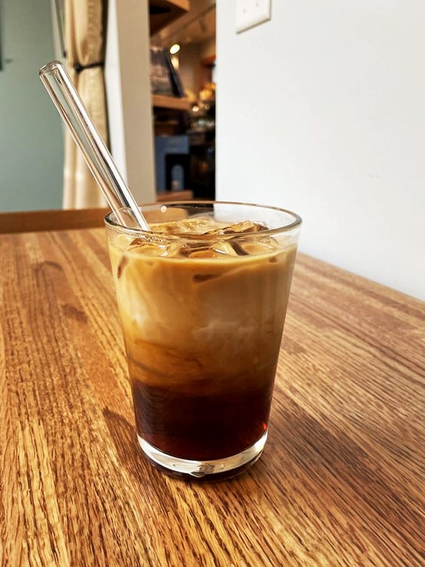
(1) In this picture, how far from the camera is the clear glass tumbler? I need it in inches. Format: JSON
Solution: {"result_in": 10.9}
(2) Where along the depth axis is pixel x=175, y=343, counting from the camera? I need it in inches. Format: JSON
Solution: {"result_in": 11.1}
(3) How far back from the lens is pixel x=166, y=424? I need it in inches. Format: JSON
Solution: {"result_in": 11.6}
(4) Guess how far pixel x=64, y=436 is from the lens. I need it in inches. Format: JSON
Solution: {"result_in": 12.8}
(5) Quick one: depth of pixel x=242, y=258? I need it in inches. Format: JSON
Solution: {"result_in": 10.6}
